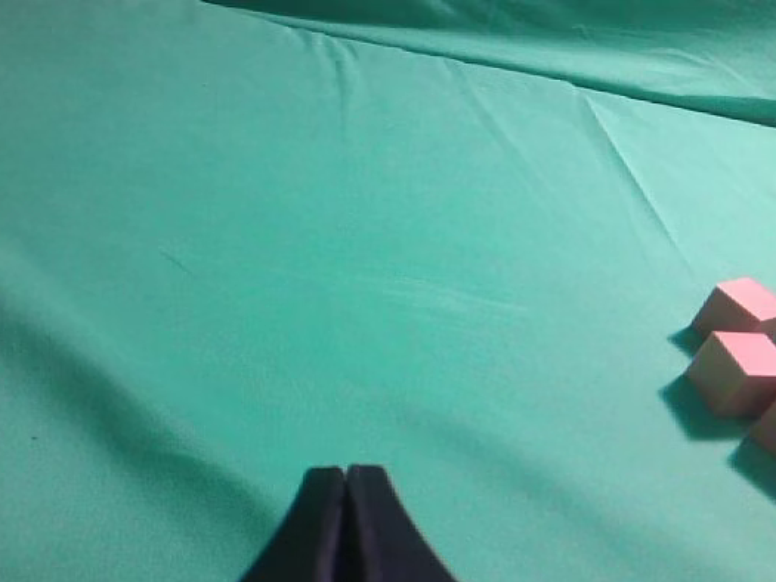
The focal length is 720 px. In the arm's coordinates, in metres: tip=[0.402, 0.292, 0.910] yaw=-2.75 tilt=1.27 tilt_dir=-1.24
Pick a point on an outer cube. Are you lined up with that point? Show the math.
Outer cube: pixel (741, 306)
Going straight down, the gripper lands: below the image
Offset right in the image: about 0.224 m
Offset up in the image: about 0.228 m
Image right, in the arm's axes = (cos(yaw), sin(yaw)) = (cos(-2.75), sin(-2.75)) = (-0.924, -0.382)
Image up, in the arm's axes = (-sin(yaw), cos(yaw)) = (0.382, -0.924)
Move = offset right * image right + offset up * image up = 0.224 * (-0.924, -0.382) + 0.228 * (0.382, -0.924) = (-0.120, -0.296) m
Goal = tip + move = (0.402, 0.292) + (-0.120, -0.296) = (0.282, -0.004) m
Length of the move = sqrt((-0.120)^2 + (-0.296)^2) = 0.319 m
Lined up (within 0.02 m)? 0.319 >= 0.02, so no
